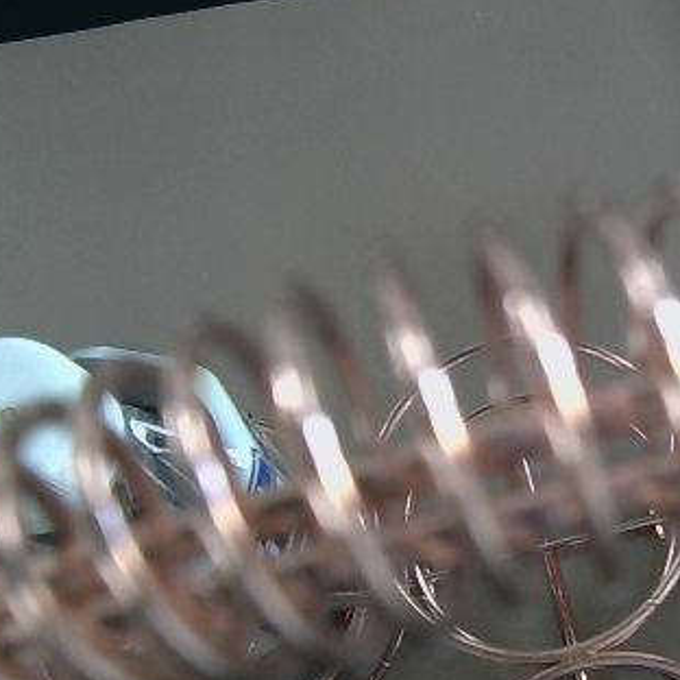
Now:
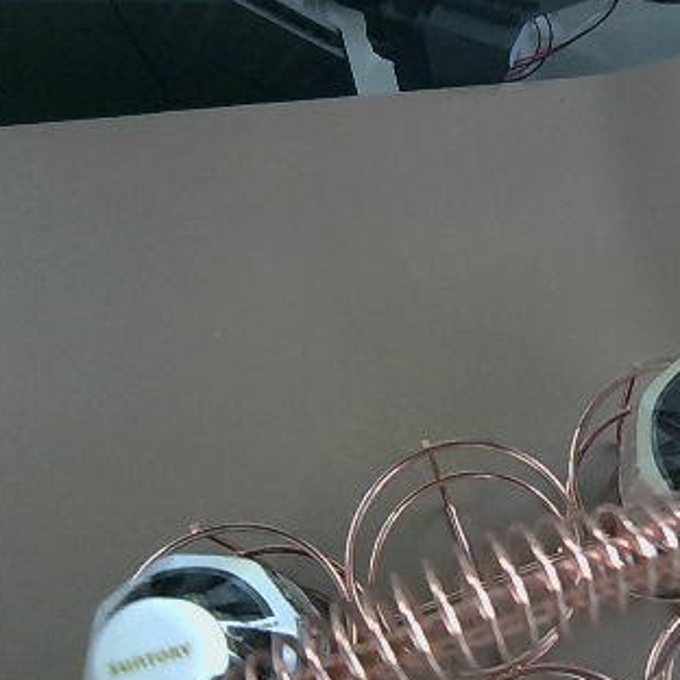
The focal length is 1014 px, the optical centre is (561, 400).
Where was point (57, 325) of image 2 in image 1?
[10, 282]
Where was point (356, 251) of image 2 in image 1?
[368, 165]
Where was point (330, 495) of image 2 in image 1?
hidden
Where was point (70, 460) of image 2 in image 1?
hidden
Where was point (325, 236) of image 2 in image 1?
[329, 150]
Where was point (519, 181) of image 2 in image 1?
[562, 67]
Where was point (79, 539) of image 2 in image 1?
hidden
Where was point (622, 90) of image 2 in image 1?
out of view
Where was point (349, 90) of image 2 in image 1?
out of view
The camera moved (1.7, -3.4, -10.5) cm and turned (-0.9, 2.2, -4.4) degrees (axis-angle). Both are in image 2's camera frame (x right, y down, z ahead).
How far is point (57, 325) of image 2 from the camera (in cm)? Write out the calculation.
Match in image 1: (10, 282)
Lens distortion: small
Corrected for the turn = (10, 282) rotated by (0.9, -2.2, 4.4) degrees = (-31, 219)
Disparity in y = 219 - 325 = -106 px
Pixels from centre = 219 - 400 = -181 px
Depth = (focal length * move down - pixels from centre * move ahead) / disparity = (1014 * (-3.4) - (-181) * (-10.5)) / (-106) = (-3447.6 - 1900.5) / (-106) = -5348.1 / (-106) = 50.5 cm
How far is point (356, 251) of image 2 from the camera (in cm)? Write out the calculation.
Match in image 1: (368, 165)
Lens distortion: small
Corrected for the turn = (368, 165) rotated by (0.9, -2.2, 4.4) degrees = (346, 130)
Disparity in y = 130 - 251 = -121 px
Pixels from centre = 130 - 400 = -270 px
Depth = (focal length * move down - pixels from centre * move ahead) / disparity = (1014 * (-3.4) - (-270) * (-10.5)) / (-121) = (-3447.6 - 2835) / (-121) = -6282.6 / (-121) = 51.9 cm
